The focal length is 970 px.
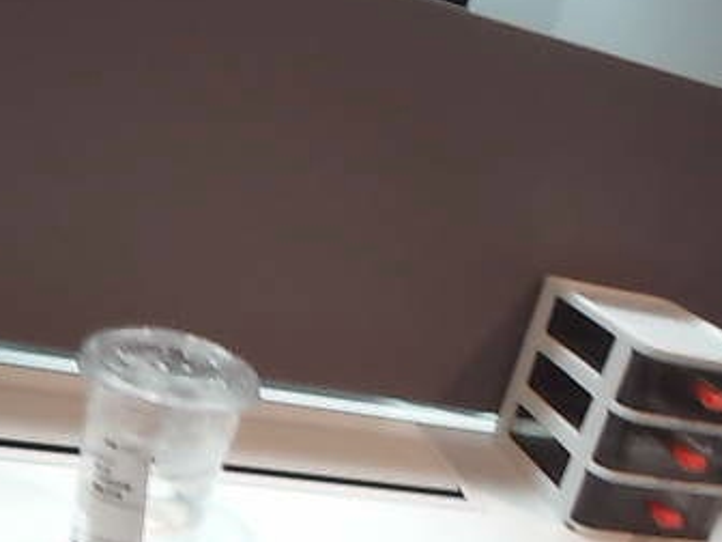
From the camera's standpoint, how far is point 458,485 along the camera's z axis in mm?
756

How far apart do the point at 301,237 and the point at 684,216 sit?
33.8cm

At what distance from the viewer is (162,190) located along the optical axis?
72.1 centimetres

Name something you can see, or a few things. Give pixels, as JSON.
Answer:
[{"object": "small clear plastic coffee cup", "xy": [153, 485]}]

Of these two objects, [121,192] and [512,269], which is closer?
[121,192]

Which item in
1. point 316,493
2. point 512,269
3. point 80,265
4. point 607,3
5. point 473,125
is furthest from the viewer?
point 607,3

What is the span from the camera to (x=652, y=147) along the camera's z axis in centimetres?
82.5

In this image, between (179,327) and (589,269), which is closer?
(179,327)

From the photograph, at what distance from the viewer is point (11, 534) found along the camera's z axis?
1.718 feet

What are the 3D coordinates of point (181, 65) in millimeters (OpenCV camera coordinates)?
(-127, -145, 696)

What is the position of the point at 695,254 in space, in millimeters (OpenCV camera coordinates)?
(293, -13, 873)

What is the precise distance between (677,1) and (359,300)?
3.331 m

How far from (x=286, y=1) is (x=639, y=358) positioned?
35.8 cm

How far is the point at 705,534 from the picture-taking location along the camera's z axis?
2.516 feet

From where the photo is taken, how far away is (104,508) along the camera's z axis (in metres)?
0.486

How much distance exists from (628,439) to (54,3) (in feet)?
1.665

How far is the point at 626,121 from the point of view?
0.810 meters

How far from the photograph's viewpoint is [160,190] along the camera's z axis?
0.721 meters
